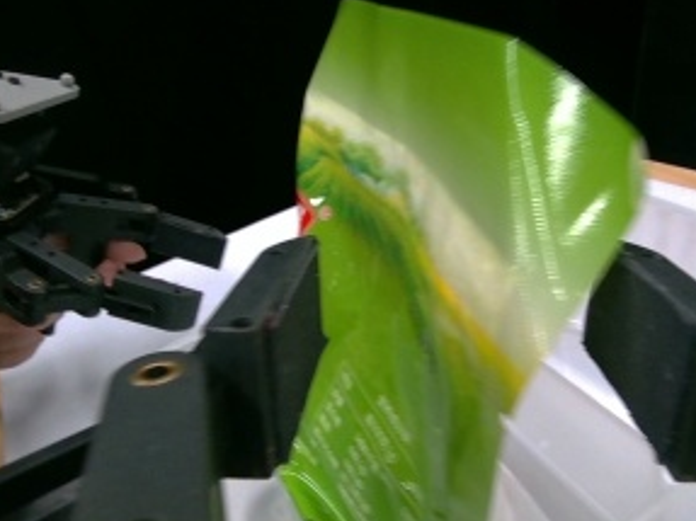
Input: If I'm looking through this camera, how far away is the spot at pixel (687, 105), in millimeters? Roughly is fine. Digits only.
Output: 1267
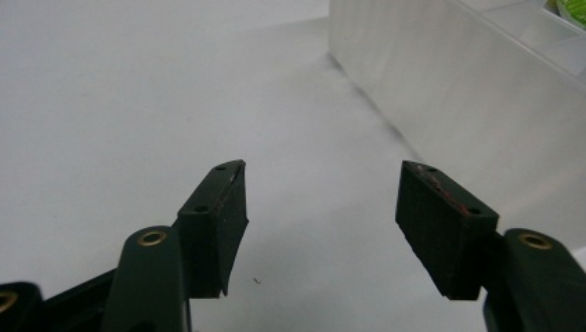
Input: If I'm looking through this camera, how far away is the spot at pixel (477, 240), in millimeters? Roughly is fine. Digits only.
Output: 71
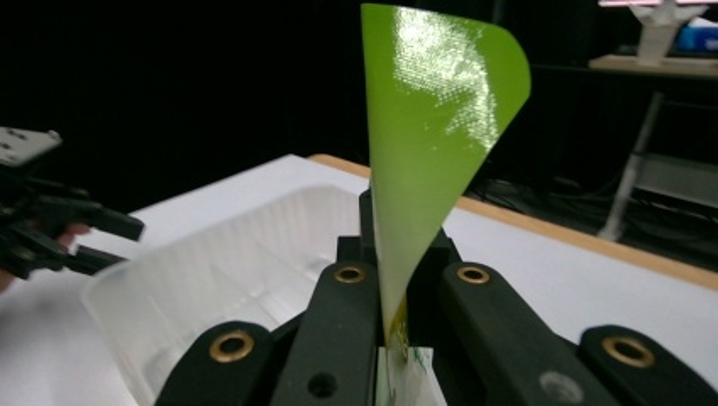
Input: If I'm looking through this camera, how far away is the spot at pixel (49, 369), in millimeters? Roughly is fine. Digits only.
Output: 309
